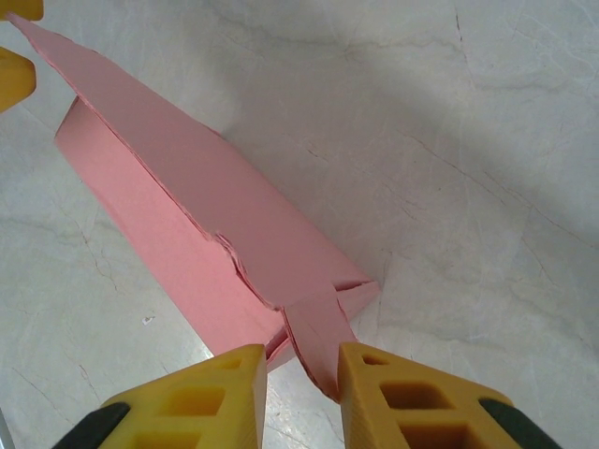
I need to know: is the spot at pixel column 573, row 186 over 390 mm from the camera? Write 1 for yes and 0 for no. 0
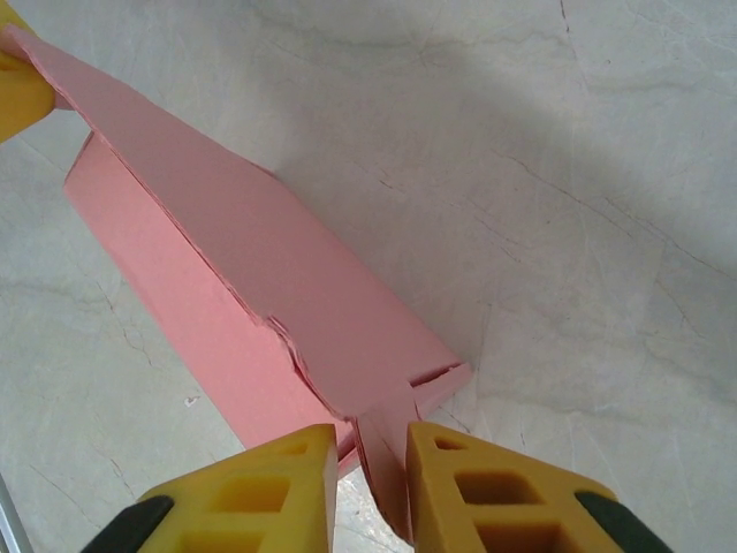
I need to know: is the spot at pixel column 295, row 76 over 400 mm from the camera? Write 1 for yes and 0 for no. 0
